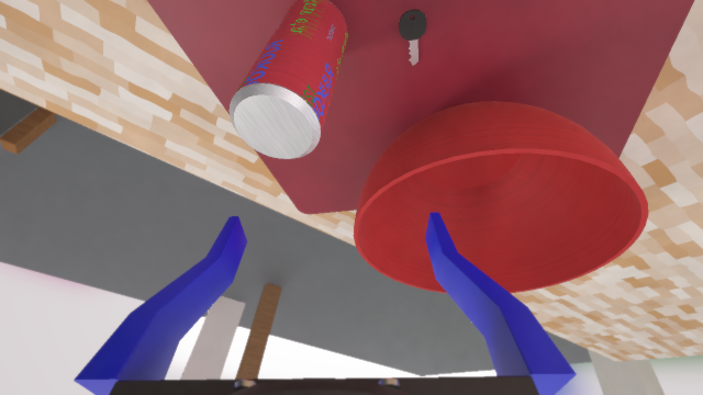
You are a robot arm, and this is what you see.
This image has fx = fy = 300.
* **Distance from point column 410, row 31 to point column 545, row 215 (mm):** 242
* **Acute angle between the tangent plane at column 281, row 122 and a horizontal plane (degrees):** 0
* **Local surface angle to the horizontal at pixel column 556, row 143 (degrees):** 89
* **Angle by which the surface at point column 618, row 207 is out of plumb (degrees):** 6
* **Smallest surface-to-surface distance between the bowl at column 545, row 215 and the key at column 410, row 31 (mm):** 46
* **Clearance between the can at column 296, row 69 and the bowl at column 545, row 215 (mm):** 62
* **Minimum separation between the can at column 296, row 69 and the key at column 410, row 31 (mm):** 42
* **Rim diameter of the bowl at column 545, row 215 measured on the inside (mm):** 221
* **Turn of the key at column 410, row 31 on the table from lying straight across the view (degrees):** 80
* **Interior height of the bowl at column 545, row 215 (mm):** 117
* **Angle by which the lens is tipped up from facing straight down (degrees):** 52
